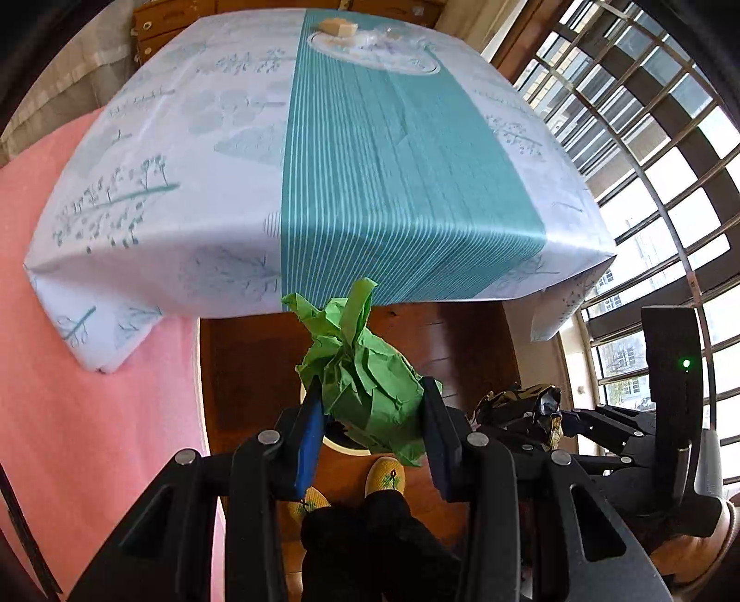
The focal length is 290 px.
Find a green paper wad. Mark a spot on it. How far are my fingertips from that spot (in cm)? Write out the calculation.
Where the fingertips would meet: pixel (368, 387), depth ≈ 13.1 cm
Green paper wad: pixel (371, 389), depth ≈ 10.2 cm
Forward = object depth - fingertip depth = 10.2 - 13.1 = -2.9 cm
Right of the fingertips ≈ 0.1 cm
Down from the fingertips ≈ -0.7 cm
Distance = √(forward² + right² + down²) = √((-2.9)² + 0.1² + (-0.7)²) = 3.0 cm
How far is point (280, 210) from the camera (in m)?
0.16
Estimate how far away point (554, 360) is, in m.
0.67
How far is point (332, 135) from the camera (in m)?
0.20
